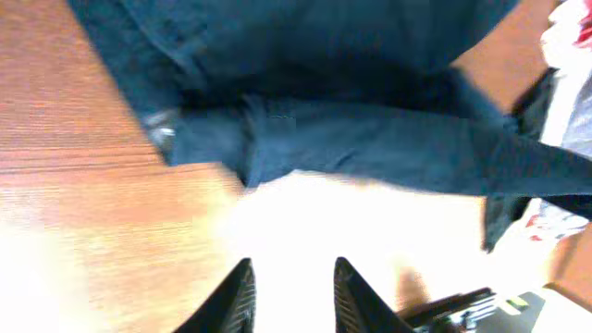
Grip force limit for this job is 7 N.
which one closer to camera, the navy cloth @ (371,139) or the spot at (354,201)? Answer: the navy cloth @ (371,139)
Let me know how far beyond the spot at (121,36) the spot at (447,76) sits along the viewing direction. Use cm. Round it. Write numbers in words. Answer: fifteen centimetres
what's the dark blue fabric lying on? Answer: a brown wooden surface
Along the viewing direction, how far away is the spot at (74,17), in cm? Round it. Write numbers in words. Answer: twenty-three centimetres
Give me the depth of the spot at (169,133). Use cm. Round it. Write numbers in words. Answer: twenty-seven centimetres
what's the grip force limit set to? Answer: The grip force limit is 7 N.
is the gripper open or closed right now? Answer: It looks open, with a gap between the two dark fingertips.
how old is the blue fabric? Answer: Can't tell its age from the photo.
